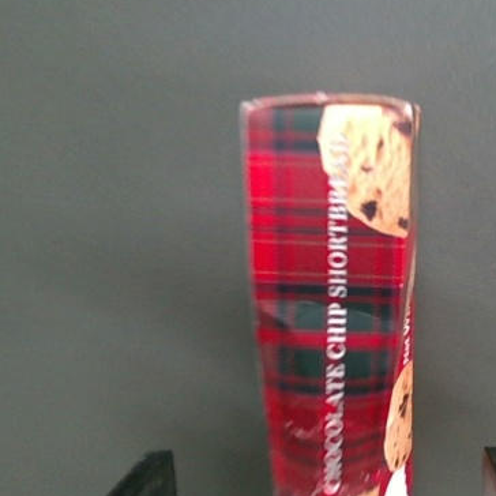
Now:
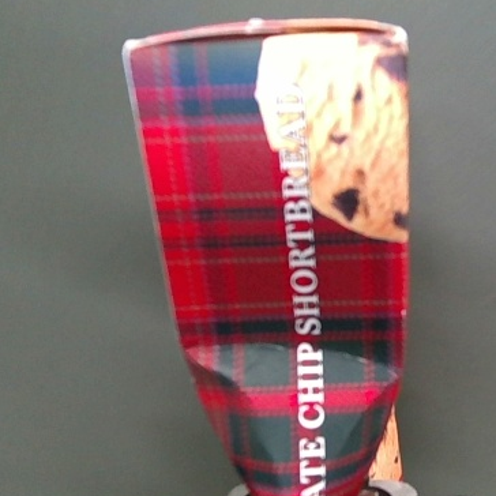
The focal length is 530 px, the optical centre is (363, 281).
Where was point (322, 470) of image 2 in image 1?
moved
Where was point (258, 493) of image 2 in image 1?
on the gripper
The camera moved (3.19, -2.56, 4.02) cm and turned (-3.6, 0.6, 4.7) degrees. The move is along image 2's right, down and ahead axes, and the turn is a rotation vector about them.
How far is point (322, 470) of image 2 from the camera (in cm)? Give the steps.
Same point in image 1: it moved, so can't triangulate
Estimated depth ~ 9.6 cm
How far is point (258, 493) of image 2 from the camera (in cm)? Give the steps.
Same point in image 1: it moves with the camera, so can't triangulate
Estimated depth ~ 9.8 cm
